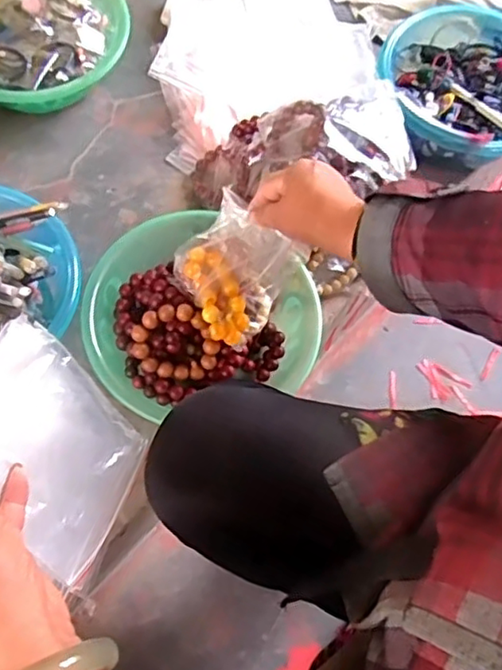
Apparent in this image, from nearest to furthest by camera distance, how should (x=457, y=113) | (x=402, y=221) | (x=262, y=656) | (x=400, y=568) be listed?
(x=400, y=568) → (x=402, y=221) → (x=262, y=656) → (x=457, y=113)

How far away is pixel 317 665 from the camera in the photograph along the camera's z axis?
355 millimetres

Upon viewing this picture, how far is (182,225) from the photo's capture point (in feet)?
2.171

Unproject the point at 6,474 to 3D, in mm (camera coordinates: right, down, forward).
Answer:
(-143, 82, 340)

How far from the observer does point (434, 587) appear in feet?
0.763

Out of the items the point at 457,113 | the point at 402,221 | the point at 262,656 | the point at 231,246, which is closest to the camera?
the point at 402,221

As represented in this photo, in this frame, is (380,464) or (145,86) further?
(145,86)

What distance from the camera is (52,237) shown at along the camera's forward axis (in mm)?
642

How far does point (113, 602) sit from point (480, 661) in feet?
1.995

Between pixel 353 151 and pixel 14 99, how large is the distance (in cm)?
39.6

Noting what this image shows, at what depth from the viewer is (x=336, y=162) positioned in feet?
2.110

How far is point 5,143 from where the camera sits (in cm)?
76.8

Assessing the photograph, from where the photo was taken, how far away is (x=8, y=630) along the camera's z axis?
0.248 m

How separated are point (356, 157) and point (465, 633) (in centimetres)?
52.2

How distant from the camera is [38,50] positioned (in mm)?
741

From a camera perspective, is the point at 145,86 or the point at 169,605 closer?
the point at 169,605

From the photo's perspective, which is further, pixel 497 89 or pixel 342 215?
pixel 497 89

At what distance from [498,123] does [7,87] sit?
22.97 inches

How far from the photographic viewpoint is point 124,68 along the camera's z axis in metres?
0.829

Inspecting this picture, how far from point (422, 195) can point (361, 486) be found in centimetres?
21.7

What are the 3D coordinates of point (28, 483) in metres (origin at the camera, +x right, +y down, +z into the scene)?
(-0.135, 0.090, 0.352)

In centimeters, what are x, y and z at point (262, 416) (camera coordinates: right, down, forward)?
(0.7, 5.8, 42.1)

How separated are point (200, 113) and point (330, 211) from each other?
1.139 ft
